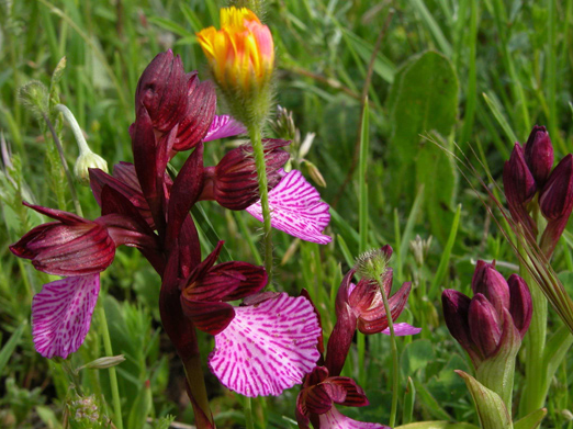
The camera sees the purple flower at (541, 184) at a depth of 9.6 inches.
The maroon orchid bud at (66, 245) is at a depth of 7.9 inches.
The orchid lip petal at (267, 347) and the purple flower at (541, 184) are 3.2 inches apart.
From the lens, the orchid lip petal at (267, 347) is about 7.9 inches away.
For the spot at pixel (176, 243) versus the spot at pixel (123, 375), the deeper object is the spot at pixel (123, 375).
